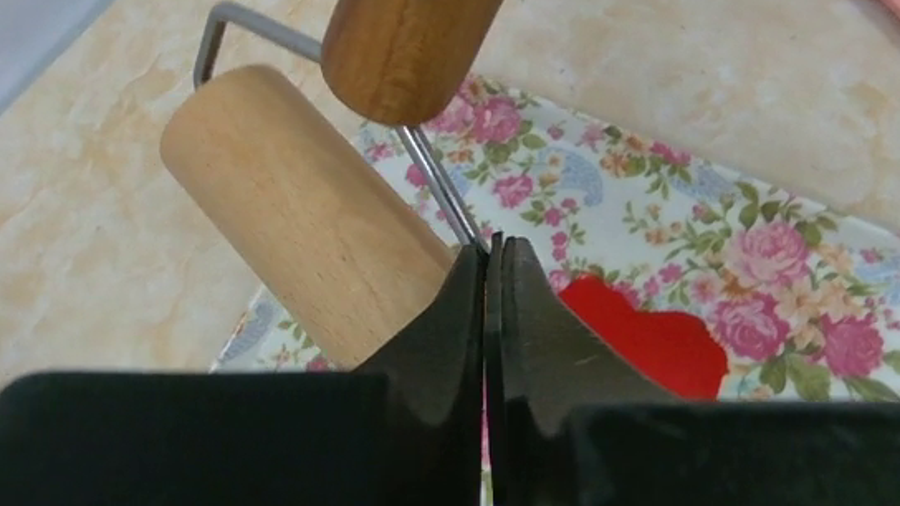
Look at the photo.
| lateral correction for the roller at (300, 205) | left |
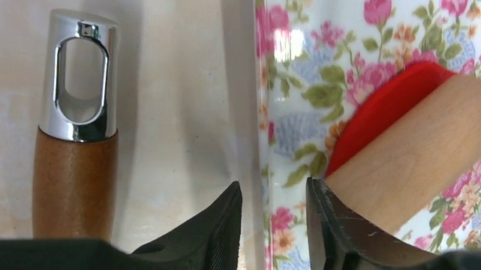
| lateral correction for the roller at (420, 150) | right |
